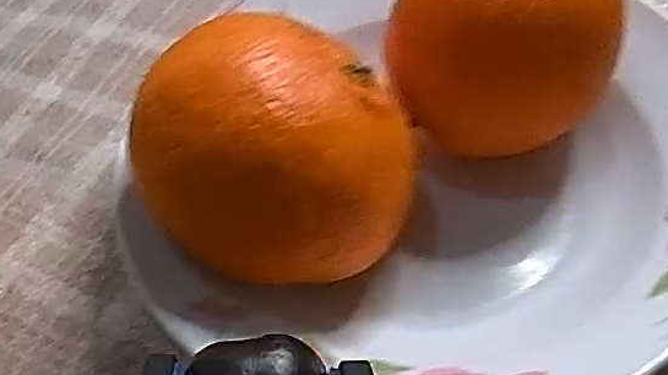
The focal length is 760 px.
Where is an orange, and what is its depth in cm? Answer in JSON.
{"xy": [266, 139], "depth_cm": 16.3}
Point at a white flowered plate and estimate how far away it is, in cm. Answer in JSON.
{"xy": [546, 282], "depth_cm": 18.9}
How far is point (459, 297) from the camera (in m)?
0.195
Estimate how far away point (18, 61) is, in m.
0.314
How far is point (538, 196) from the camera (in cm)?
20.9
